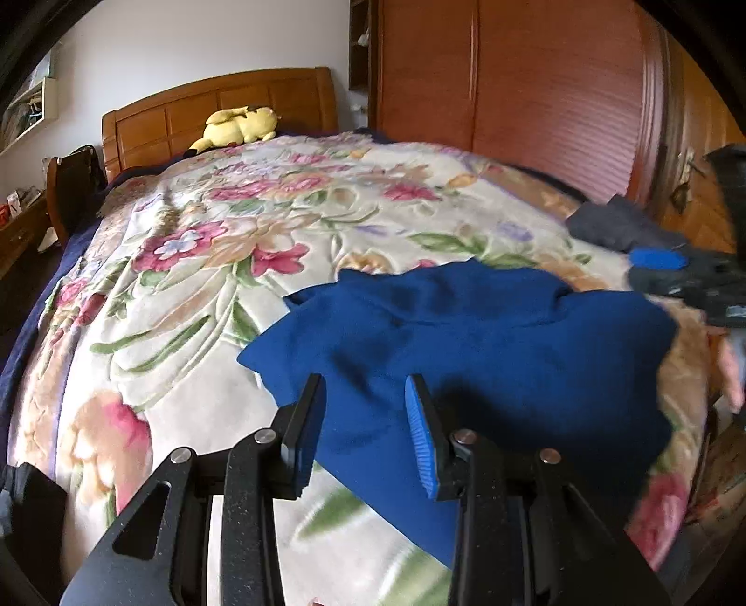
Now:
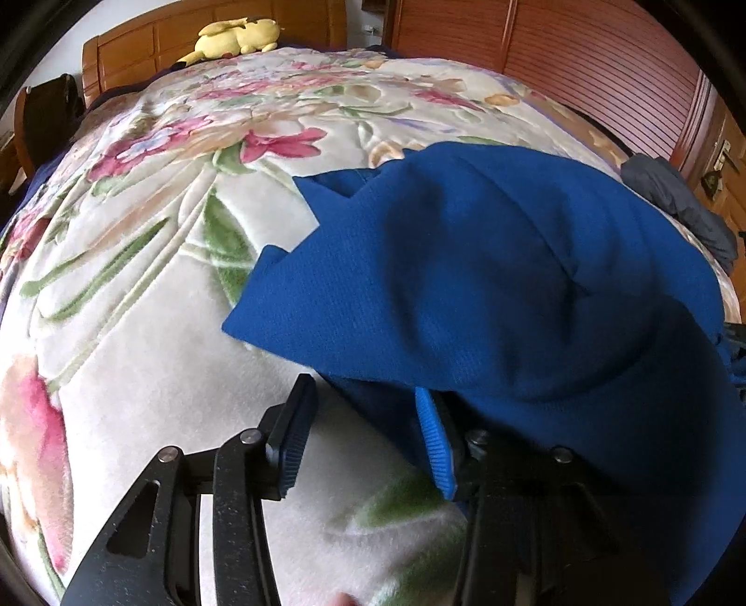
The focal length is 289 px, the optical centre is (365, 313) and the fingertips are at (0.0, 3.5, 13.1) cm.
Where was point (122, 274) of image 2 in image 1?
[184, 349]
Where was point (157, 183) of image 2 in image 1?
[195, 286]
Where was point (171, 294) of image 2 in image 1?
[218, 361]
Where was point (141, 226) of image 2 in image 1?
[191, 318]
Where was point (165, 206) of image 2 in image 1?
[205, 305]
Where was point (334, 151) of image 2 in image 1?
[312, 266]
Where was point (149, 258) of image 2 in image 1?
[201, 341]
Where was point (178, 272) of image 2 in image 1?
[221, 349]
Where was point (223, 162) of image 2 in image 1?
[240, 274]
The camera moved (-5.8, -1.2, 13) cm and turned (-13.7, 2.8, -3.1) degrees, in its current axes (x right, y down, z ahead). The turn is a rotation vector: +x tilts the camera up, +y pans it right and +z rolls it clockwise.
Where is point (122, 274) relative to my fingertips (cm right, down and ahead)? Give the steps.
Same point in image 1: (184, 349)
Lens distortion: too large to triangulate
Depth ≈ 14.1 cm
Right of the camera ≈ -16.4 cm
Down from the camera ≈ -2.6 cm
Offset = (right, down, depth) − fingertips = (-16.4, -2.6, 14.1) − (0.0, 3.5, 13.1) = (-16.4, -6.1, 1.0) cm
Between the fingers? no
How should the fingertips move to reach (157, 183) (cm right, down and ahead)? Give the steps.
Same point in image 1: (195, 286)
Lens distortion: too large to triangulate
Depth ≈ 20.4 cm
Right of the camera ≈ -20.1 cm
Down from the camera ≈ -12.6 cm
Offset = (right, down, depth) − fingertips = (-20.1, -12.6, 20.4) − (0.0, 3.5, 13.1) = (-20.1, -16.1, 7.3) cm
Between the fingers? no
